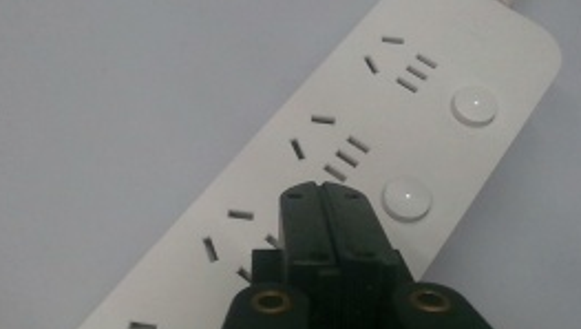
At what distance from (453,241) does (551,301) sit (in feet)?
0.124

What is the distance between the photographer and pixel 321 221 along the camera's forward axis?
91 millimetres

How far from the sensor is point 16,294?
0.159 metres

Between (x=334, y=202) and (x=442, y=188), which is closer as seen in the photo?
(x=334, y=202)

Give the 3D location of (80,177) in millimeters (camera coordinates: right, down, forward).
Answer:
(-80, 5, 180)

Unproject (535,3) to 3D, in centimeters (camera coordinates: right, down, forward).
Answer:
(11.2, -7.3, 22.8)

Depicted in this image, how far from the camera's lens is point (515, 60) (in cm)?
17.3

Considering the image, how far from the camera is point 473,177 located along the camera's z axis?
15.2 cm

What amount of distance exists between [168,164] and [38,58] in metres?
0.079

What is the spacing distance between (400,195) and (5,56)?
0.175 m

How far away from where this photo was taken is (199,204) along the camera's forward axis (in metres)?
0.144

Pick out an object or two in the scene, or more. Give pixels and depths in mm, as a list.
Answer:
- power strip [263,235]: 140 mm
- switch button [407,197]: 147 mm

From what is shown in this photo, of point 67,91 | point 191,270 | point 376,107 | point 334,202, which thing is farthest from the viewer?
point 67,91

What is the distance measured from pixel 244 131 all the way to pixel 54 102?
0.261 feet

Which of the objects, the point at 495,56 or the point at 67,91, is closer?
the point at 495,56

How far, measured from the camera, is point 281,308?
6.9 cm

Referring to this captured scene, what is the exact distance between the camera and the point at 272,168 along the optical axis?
15.0 centimetres

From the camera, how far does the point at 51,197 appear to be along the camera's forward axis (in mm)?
175
